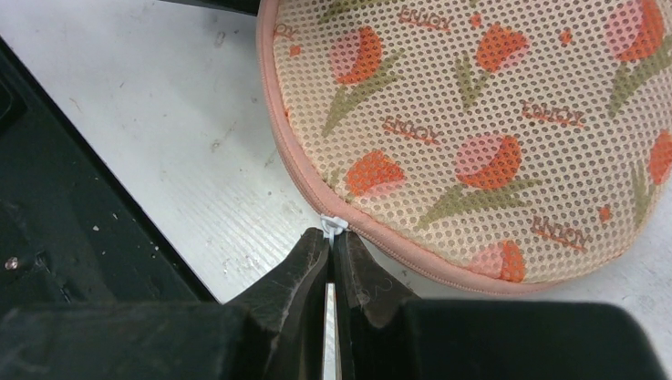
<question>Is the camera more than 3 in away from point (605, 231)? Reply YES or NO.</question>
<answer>YES.</answer>
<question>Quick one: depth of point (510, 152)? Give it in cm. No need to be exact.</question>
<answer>15</answer>
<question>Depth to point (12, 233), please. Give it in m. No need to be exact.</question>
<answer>0.25</answer>
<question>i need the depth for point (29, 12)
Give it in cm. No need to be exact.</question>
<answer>30</answer>
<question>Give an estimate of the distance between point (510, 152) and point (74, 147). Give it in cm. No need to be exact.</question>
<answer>26</answer>
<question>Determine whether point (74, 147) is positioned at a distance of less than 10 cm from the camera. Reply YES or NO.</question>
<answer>NO.</answer>
